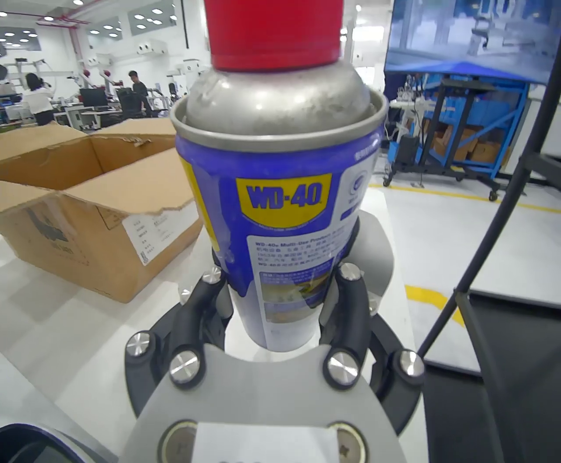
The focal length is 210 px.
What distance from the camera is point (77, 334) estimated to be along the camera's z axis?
23.1 centimetres

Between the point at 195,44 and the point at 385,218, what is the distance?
603.5 cm

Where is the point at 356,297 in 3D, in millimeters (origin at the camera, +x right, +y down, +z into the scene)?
(29, 27, 75)

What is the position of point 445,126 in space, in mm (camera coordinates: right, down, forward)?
(2232, -1277, 2580)

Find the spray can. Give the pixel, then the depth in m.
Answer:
(281, 184), 0.052 m

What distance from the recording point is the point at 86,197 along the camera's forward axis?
0.174 metres

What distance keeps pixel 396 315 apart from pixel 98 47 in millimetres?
8031

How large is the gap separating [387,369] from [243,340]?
0.635 feet

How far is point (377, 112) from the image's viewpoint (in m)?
0.059

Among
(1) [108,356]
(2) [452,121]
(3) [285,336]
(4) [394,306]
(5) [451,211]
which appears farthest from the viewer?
(2) [452,121]

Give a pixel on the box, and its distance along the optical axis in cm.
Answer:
(87,196), 17.5 cm

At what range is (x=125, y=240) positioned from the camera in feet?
0.819

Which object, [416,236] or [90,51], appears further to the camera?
[90,51]

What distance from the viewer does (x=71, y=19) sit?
4480mm

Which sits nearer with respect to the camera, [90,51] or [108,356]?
[108,356]

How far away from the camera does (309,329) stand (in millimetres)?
117

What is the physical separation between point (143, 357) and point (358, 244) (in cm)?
9.0

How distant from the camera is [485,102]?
1972 millimetres

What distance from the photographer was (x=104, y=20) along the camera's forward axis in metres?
4.546
